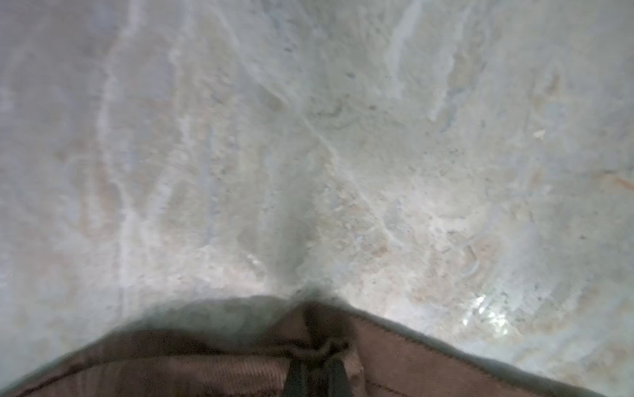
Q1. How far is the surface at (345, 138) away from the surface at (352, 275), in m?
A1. 0.047 meters

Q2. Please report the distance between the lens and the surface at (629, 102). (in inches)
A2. 3.4 inches

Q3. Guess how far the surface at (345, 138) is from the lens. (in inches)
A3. 3.5 inches

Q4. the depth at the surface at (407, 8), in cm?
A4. 8.1 centimeters

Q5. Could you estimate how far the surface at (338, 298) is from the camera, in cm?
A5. 10.2 centimeters

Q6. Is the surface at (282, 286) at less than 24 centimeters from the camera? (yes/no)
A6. yes

